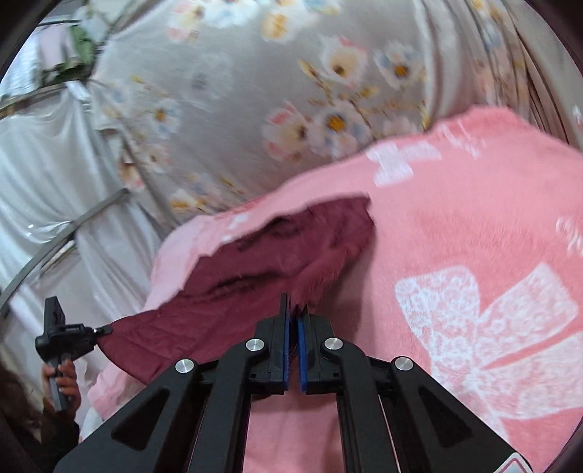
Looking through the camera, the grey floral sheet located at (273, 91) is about 60 centimetres away.
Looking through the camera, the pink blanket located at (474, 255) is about 24 centimetres away.
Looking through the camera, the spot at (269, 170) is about 82 centimetres away.
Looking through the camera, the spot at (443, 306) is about 22 centimetres away.
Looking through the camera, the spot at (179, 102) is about 62 centimetres away.
